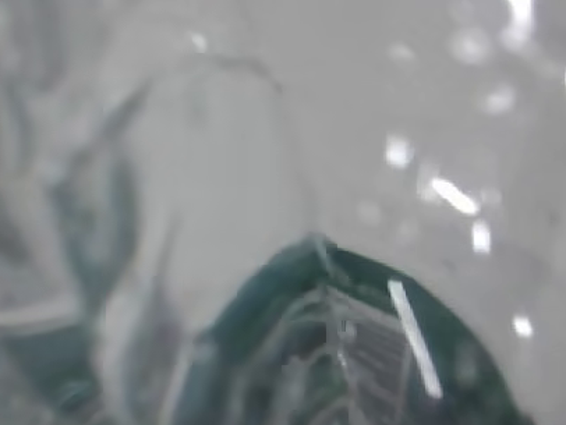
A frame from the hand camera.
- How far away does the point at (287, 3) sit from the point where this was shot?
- 28.8 centimetres.
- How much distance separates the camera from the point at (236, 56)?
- 28.2 centimetres.
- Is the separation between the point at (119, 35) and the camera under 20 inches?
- Yes.
